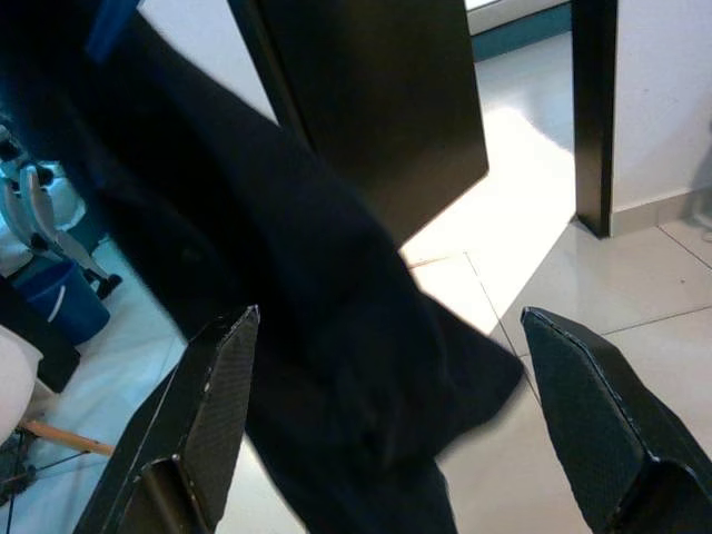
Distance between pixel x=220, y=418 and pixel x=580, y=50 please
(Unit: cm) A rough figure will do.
approx. 126cm
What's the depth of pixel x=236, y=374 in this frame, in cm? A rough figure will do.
approx. 9cm
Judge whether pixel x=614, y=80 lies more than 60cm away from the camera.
yep
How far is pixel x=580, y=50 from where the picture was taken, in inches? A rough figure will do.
approx. 42in
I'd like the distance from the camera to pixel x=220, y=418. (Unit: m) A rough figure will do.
approx. 0.08m
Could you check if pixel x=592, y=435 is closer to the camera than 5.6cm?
nope
